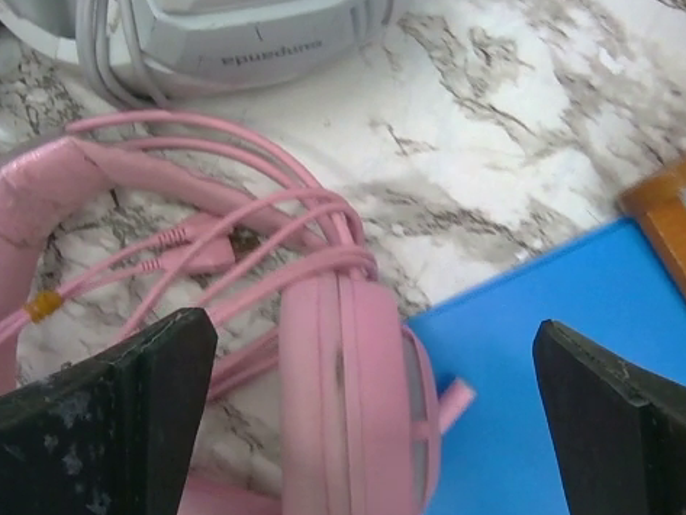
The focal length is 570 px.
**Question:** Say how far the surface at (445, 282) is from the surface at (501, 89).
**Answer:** approximately 9.9 centimetres

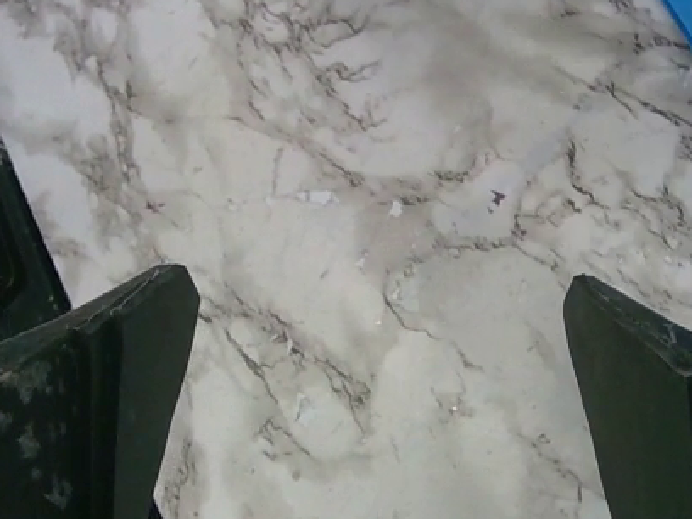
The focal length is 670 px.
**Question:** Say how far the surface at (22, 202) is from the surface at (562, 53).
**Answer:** approximately 36.0 centimetres

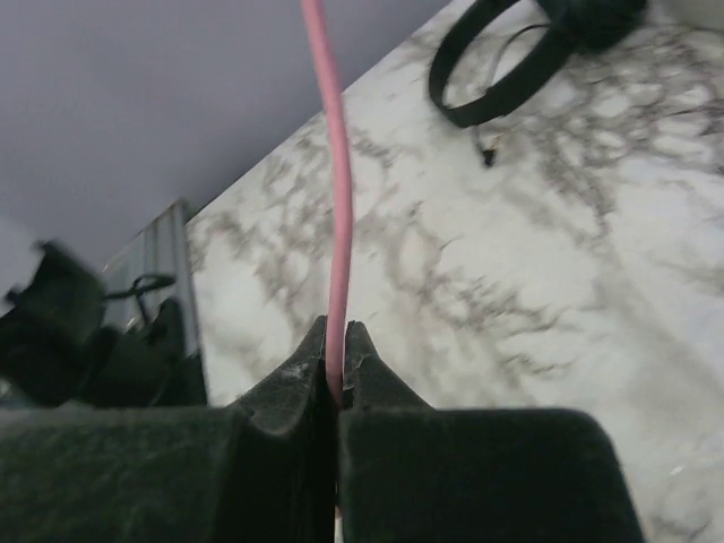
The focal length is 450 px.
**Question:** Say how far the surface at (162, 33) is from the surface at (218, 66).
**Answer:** approximately 6.4 centimetres

